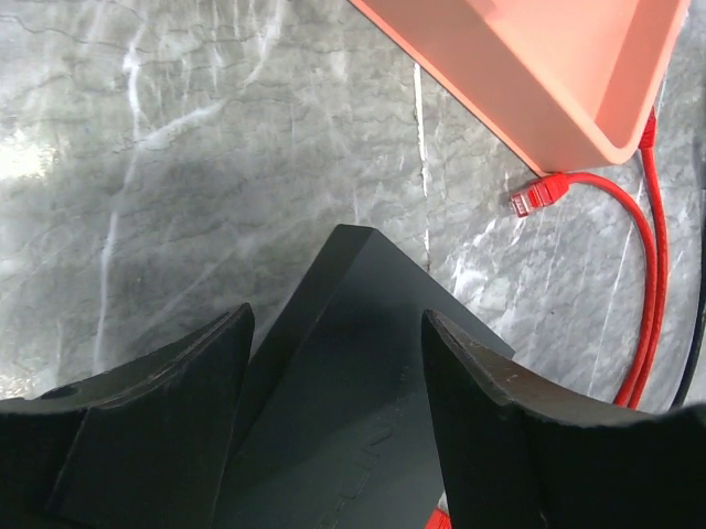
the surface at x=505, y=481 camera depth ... 68 mm
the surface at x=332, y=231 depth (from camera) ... 167 mm
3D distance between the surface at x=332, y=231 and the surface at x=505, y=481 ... 114 mm
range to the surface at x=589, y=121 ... 181 mm
